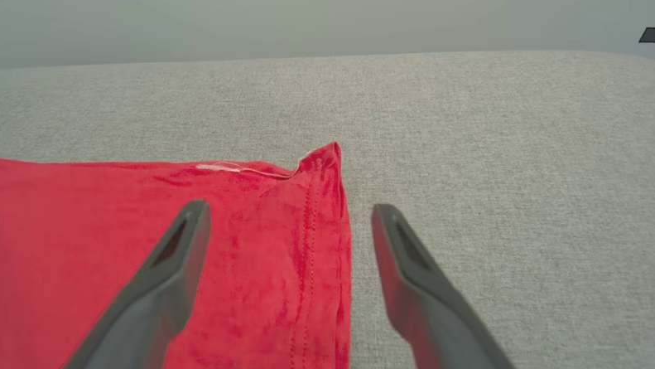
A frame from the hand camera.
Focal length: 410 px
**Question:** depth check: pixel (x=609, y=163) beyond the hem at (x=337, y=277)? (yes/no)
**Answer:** yes

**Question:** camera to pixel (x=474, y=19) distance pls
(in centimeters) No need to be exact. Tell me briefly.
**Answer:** Pixel (x=474, y=19) lies at roughly 52 centimeters from the camera.

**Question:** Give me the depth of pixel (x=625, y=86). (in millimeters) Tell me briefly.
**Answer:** The camera sees pixel (x=625, y=86) at a depth of 327 millimeters.

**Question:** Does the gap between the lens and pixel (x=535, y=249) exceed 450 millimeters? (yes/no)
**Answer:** no

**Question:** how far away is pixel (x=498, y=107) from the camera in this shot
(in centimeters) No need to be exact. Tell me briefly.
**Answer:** Along the camera's viewing axis, pixel (x=498, y=107) is 30 centimeters out.

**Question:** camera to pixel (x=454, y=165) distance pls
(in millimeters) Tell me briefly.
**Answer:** The depth of pixel (x=454, y=165) is 254 millimeters.

